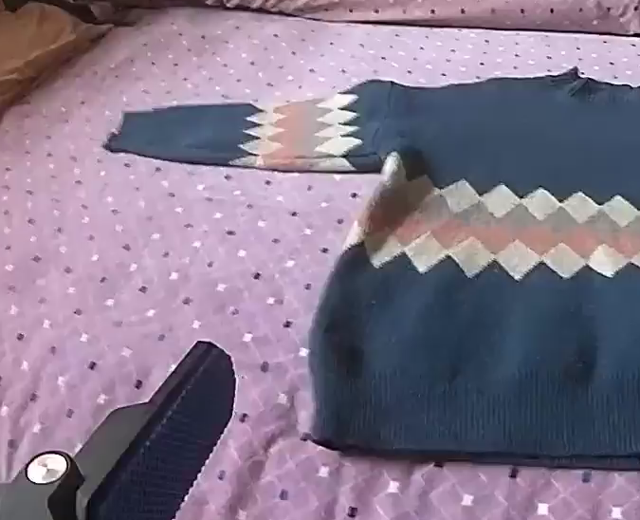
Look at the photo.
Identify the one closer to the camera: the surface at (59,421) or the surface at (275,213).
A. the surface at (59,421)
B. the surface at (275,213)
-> A
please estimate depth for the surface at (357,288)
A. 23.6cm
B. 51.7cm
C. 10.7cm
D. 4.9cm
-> B
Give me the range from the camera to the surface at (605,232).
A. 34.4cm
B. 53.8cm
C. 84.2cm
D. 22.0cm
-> B
